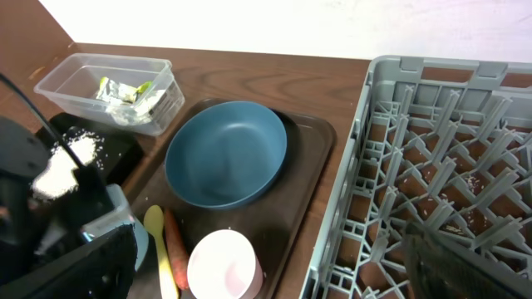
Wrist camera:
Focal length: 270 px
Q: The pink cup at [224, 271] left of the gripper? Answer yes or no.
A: Yes.
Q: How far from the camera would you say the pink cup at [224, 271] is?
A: 28.4 centimeters.
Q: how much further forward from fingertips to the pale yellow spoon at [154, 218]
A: 27.1 centimeters.
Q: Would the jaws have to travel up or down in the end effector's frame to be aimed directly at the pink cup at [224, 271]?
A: Down.
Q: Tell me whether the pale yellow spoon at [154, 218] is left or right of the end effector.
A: Left.
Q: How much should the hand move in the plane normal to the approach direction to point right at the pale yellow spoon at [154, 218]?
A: 17.6 centimeters left / 21.0 centimeters down.
